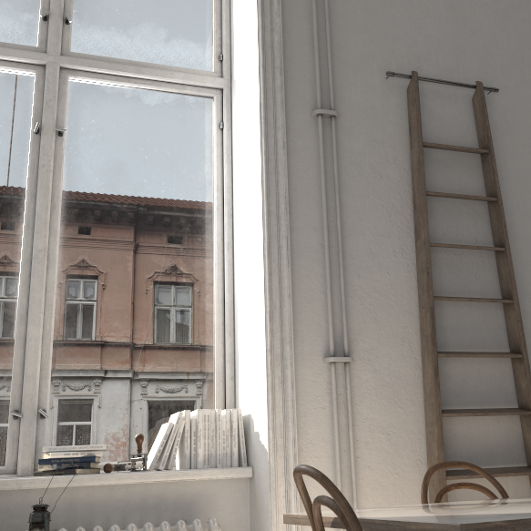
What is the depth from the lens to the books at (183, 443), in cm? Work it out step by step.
Opposite edges: (184, 410), (184, 469)
True size parallel to the image plane ≈ 25.7 cm
Size in pixels = 469 - 410 = 59 px
Focal length ≈ 810 px
Depth = focal length · true size / size in pixels = 810 · 25.7 / 59 = 352.8 cm
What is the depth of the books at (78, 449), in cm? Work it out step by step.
Opposite edges: (41, 450), (107, 449)
True size parallel to the image plane ≈ 27.0 cm
Size in pixels = √((107 - 41)² + (450 - 449)²) = 66 px
Depth = focal length · true size / size in pixels = 810 · 27.0 / 66 = 331.4 cm
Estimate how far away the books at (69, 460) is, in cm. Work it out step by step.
Opposite edges: (38, 461), (100, 458)
True size parallel to the image plane ≈ 25.2 cm
Size in pixels = √((100 - 38)² + (461 - 458)²) = 62 px
Depth = focal length · true size / size in pixels = 810 · 25.2 / 62 = 329.2 cm
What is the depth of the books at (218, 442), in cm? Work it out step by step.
Opposite edges: (218, 410), (218, 468)
True size parallel to the image plane ≈ 25.2 cm
Size in pixels = 468 - 410 = 58 px
Depth = focal length · true size / size in pixels = 810 · 25.2 / 58 = 351.9 cm
